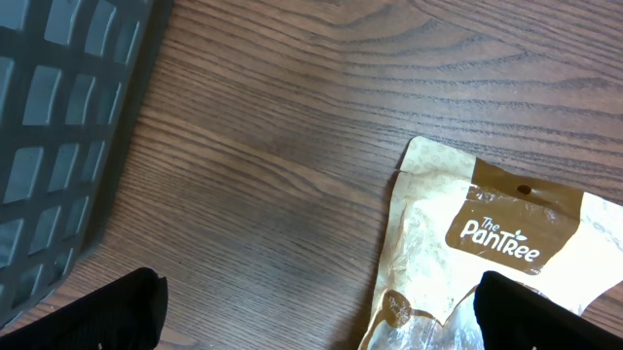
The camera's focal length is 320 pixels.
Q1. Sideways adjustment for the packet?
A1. Right 4.2 inches

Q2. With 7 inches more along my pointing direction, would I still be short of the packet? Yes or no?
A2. No

